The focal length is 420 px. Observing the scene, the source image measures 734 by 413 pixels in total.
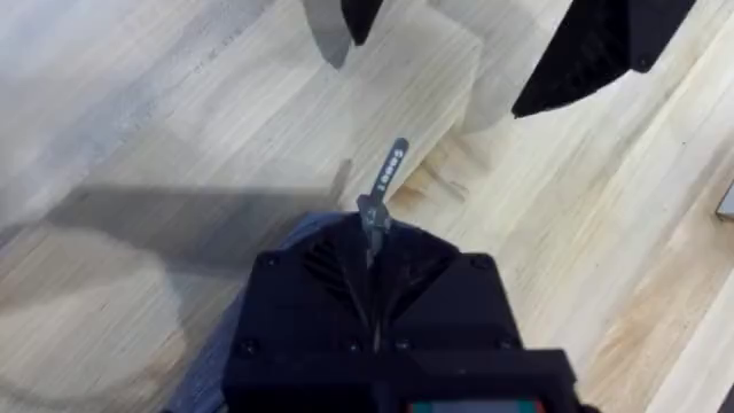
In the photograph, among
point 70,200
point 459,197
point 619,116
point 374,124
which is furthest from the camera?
point 619,116

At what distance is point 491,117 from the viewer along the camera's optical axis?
12.16 inches

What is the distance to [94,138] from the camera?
224 millimetres

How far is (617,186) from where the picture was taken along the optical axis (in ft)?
1.164

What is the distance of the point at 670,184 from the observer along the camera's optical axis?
0.377 m

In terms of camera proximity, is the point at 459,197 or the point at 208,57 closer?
the point at 208,57

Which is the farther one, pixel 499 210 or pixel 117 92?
pixel 499 210

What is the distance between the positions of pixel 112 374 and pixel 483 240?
0.815 feet

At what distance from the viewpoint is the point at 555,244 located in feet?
1.099

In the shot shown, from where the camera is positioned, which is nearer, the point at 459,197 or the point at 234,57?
the point at 234,57

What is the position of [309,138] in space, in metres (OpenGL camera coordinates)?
(-0.039, 0.039, -0.263)

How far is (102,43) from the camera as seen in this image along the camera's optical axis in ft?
0.732

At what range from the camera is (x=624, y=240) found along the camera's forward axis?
0.361m

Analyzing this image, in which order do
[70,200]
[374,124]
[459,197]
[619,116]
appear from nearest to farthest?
[70,200] < [374,124] < [459,197] < [619,116]

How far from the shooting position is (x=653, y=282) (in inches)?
14.74

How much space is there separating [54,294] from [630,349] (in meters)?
0.428

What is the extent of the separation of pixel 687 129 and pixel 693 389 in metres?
0.246

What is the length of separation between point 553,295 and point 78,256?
1.067 feet

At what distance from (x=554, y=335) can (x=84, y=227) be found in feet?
1.101

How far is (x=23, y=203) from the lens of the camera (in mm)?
214

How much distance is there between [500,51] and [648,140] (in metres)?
0.167

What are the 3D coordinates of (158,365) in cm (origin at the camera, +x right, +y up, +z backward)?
(-12.2, -9.4, -23.9)

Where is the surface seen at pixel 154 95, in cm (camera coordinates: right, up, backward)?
(-12.1, 5.8, -23.2)
